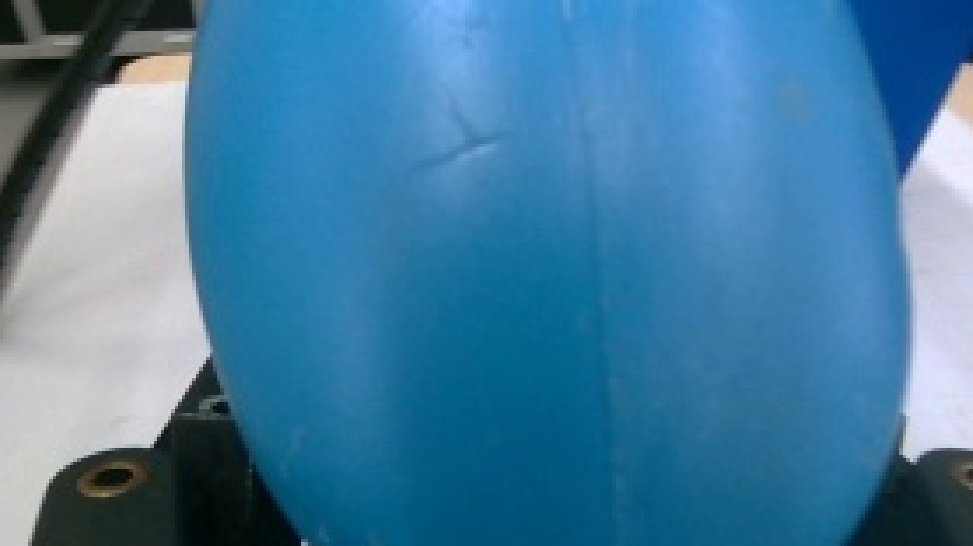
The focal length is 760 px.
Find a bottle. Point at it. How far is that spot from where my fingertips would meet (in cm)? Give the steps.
Where the fingertips would meet: pixel (489, 344), depth: about 11.2 cm
Bottle: pixel (547, 204), depth: about 4.9 cm
Forward = object depth - fingertip depth = 4.9 - 11.2 = -6.3 cm
Right of the fingertips: about -0.1 cm
Down from the fingertips: about -1.3 cm
Distance = sqrt(forward^2 + right^2 + down^2) = sqrt((-6.3)^2 + (-0.1)^2 + (-1.3)^2) = 6.4 cm
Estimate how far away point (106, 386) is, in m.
0.281
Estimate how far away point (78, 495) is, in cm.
6.7
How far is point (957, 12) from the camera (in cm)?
27.4
